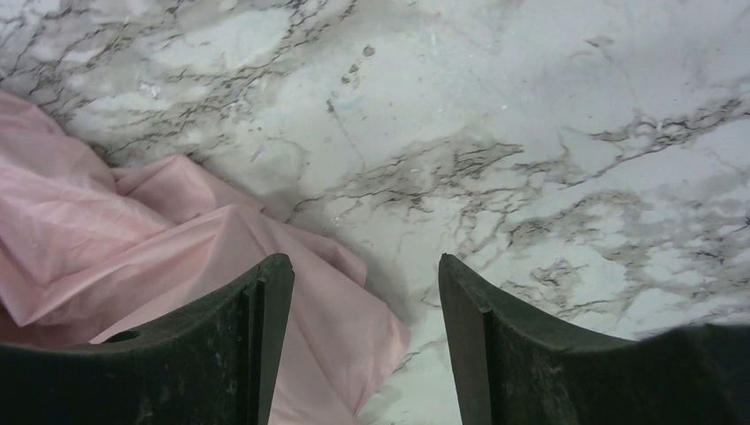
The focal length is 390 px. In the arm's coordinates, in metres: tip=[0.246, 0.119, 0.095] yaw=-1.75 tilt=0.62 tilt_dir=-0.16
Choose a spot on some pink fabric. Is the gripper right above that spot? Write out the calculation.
Pink fabric: at (128, 239)
Going straight down, the gripper lands at: (370, 211)
Error right in the image ~ -0.119 m
Error up in the image ~ -0.003 m
Image right, in the arm's axes = (cos(yaw), sin(yaw)) = (cos(-1.75), sin(-1.75)) = (-0.178, -0.984)
Image up, in the arm's axes = (-sin(yaw), cos(yaw)) = (0.984, -0.178)
Move = error right * image right + error up * image up = -0.119 * (-0.178, -0.984) + (-0.003) * (0.984, -0.178) = (0.018, 0.118) m
New position = tip + move = (0.246, 0.119) + (0.018, 0.118) = (0.264, 0.237) m
Length of the move = sqrt(0.018**2 + 0.118**2) = 0.119 m
Lined up (within 0.02 m)? 0.119 >= 0.02, so no
